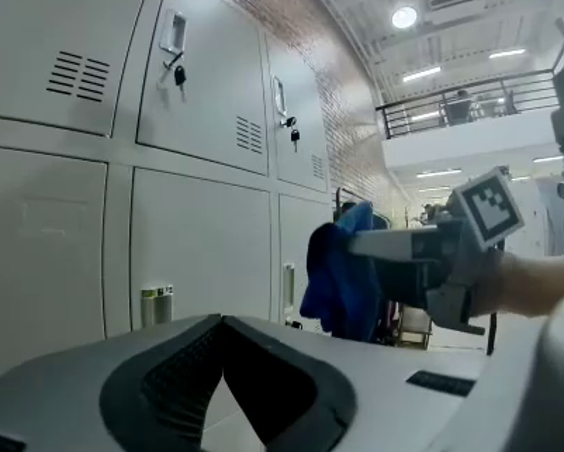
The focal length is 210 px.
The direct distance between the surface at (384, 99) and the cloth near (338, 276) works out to 685.7 centimeters.
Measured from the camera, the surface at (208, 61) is 29.4 centimeters away.
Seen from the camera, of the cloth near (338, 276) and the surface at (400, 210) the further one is the surface at (400, 210).
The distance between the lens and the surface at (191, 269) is 27.0 centimeters.
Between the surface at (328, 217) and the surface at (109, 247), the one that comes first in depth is the surface at (109, 247).
